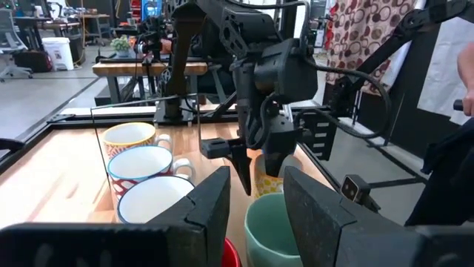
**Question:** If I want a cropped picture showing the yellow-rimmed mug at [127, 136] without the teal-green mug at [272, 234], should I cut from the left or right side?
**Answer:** right

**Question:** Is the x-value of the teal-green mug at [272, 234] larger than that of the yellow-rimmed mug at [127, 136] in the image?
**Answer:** yes

